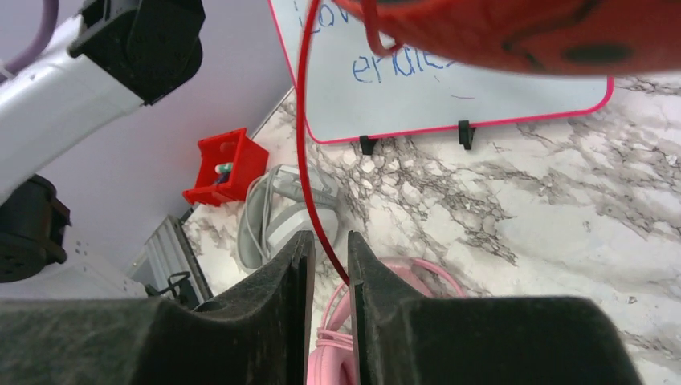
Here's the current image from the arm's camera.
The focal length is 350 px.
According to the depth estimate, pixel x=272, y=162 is 0.686 meters from the camera.
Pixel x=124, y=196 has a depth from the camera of 0.718 meters.
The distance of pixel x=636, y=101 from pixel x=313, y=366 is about 0.465 meters.
